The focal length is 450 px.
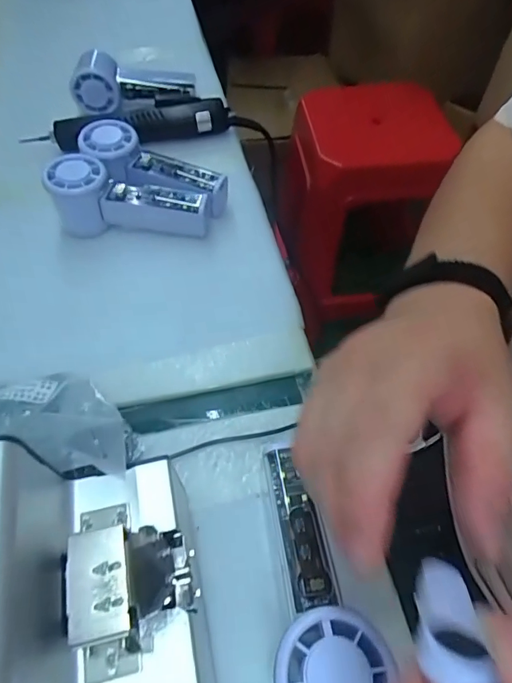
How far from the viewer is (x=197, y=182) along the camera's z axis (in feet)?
1.504

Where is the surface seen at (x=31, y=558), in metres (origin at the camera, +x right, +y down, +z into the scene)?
(-0.108, 0.105, 0.219)

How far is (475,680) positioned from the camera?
0.116m

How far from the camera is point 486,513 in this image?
17.7cm

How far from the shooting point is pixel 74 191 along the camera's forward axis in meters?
0.418

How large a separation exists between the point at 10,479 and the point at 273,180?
3.818ft

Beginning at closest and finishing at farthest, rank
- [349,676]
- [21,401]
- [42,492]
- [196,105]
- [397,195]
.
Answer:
[349,676] → [42,492] → [21,401] → [196,105] → [397,195]

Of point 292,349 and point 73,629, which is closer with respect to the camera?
point 73,629

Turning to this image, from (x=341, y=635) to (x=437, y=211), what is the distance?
299 millimetres

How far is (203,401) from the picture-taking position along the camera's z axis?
36.6 cm

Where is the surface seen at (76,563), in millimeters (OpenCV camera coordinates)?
(-80, 99, 203)

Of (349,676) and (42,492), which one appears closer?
(349,676)

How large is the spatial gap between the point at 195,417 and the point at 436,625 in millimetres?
249

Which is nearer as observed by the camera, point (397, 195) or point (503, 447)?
point (503, 447)

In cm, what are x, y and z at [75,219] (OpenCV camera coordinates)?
(-17.7, -12.0, 44.7)

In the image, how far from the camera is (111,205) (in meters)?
0.442

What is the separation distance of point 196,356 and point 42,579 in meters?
0.197

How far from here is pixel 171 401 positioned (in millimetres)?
365

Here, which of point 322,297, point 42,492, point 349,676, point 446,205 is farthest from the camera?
point 322,297

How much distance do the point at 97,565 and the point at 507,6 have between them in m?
1.621

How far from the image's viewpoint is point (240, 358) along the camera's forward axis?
1.244 ft

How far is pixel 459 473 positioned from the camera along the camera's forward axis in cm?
18.6
